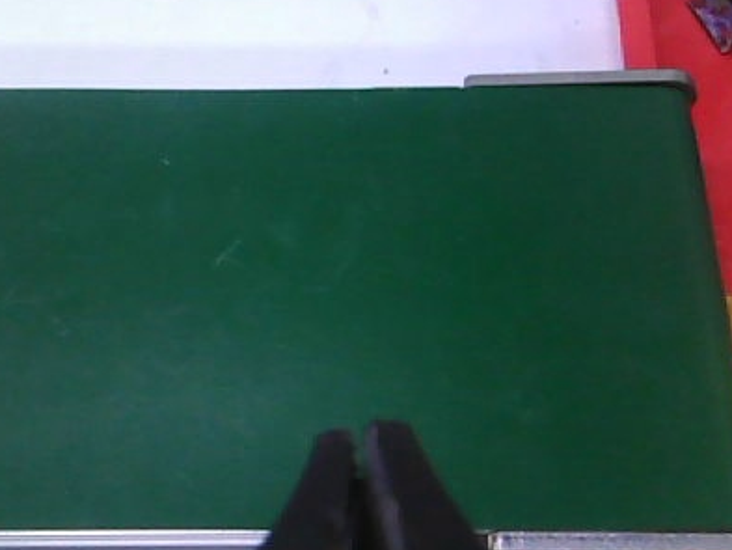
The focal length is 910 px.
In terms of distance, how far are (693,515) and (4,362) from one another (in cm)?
20.6

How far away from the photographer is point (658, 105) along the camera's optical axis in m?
0.32

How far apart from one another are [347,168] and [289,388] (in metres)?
0.08

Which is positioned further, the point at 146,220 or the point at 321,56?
the point at 321,56

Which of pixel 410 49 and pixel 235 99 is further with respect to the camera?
pixel 410 49

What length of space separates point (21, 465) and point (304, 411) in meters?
0.08

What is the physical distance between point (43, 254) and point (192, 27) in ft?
0.54

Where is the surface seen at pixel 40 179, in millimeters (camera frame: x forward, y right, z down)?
(306, -109, -32)

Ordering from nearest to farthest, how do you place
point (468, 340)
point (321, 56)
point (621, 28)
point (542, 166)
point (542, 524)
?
point (542, 524) < point (468, 340) < point (542, 166) < point (621, 28) < point (321, 56)

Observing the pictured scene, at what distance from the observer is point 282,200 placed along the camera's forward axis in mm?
301

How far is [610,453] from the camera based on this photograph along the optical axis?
0.873ft

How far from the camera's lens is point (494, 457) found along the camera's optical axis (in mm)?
266

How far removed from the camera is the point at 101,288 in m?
0.29

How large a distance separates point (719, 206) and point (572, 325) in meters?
0.13

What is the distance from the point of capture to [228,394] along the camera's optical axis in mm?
275

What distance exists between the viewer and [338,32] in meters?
0.41

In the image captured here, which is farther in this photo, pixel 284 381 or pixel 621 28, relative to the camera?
pixel 621 28

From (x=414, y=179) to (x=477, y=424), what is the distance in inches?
3.31

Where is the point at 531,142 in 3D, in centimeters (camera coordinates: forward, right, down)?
(31.0, 5.6, -4.5)

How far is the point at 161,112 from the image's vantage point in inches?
12.42

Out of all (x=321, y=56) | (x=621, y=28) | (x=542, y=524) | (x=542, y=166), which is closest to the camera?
(x=542, y=524)

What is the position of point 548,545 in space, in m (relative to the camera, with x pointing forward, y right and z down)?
(0.256, 0.050, 0.074)

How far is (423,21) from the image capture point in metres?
0.42
